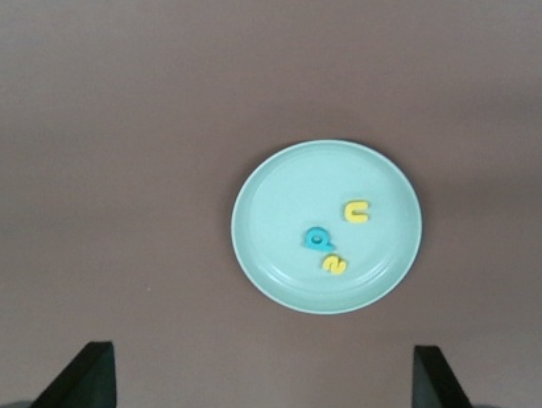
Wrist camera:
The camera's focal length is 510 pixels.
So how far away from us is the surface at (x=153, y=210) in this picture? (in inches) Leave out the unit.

22.3

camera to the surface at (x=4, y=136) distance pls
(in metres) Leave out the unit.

0.547

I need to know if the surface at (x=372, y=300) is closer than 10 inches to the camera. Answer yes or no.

No.

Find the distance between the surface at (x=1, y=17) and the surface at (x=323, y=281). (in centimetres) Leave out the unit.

42.7

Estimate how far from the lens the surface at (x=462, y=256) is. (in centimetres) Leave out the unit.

56.2

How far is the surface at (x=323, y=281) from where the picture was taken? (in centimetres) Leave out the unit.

57.8

